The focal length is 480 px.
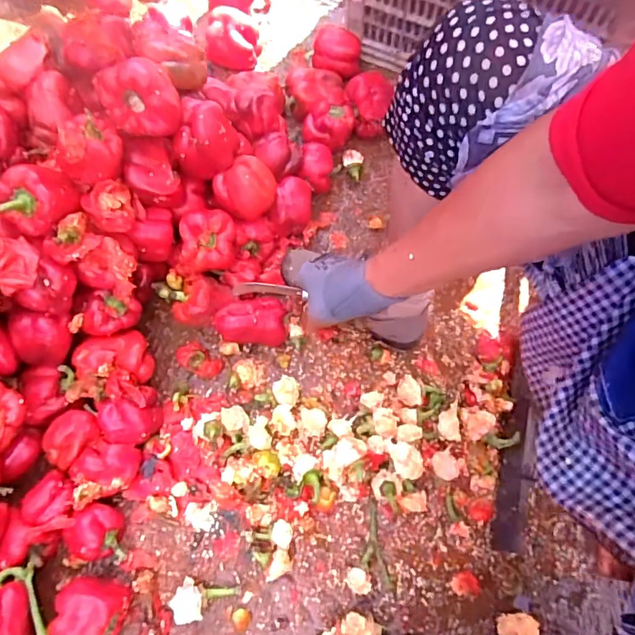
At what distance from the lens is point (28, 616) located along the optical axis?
1.830ft

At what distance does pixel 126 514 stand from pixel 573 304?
623 mm

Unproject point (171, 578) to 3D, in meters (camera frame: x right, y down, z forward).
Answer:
(-0.196, 0.350, 0.644)

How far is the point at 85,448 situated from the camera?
650 millimetres

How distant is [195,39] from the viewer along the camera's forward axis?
0.981 meters

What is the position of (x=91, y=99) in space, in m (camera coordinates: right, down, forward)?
(-0.315, -0.303, 0.668)

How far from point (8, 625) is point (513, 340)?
0.761 metres

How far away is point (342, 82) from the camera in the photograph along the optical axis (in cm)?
89.4

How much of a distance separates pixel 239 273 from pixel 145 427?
0.263 metres

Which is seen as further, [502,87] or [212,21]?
[212,21]

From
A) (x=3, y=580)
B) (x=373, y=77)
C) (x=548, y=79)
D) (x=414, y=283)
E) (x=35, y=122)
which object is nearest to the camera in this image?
(x=548, y=79)

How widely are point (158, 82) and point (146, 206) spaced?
0.556 feet

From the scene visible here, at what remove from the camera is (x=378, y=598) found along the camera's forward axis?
641 millimetres

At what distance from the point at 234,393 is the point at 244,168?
33.6 cm

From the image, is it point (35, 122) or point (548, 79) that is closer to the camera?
point (548, 79)

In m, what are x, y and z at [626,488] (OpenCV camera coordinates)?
(0.240, 0.133, 0.372)

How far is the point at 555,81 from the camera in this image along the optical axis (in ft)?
1.120

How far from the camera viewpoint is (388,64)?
965 millimetres

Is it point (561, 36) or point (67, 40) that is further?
point (67, 40)

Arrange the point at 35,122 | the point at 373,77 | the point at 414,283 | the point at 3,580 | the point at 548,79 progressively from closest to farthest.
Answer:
the point at 548,79 < the point at 414,283 < the point at 3,580 < the point at 35,122 < the point at 373,77

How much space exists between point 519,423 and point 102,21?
781 millimetres

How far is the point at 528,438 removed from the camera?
26.78 inches

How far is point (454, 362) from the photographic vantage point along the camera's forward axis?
2.478 ft
